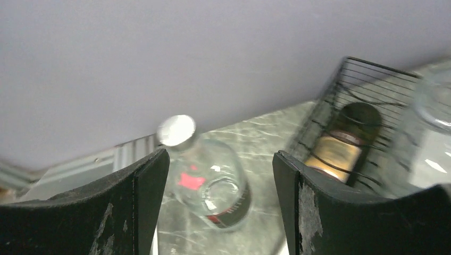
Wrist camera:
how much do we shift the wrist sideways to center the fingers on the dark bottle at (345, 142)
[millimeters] 172 millimeters right
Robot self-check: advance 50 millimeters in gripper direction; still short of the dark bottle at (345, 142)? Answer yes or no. yes
